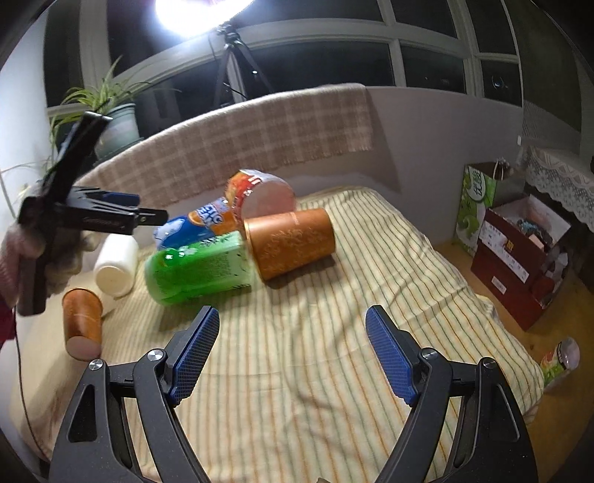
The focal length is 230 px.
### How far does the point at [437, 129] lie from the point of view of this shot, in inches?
Roughly 15.1 in.

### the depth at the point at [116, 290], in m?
Roughly 0.265 m.

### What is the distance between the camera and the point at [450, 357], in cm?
Roughly 13.1 cm.

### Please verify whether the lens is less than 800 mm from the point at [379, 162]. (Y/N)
Y.

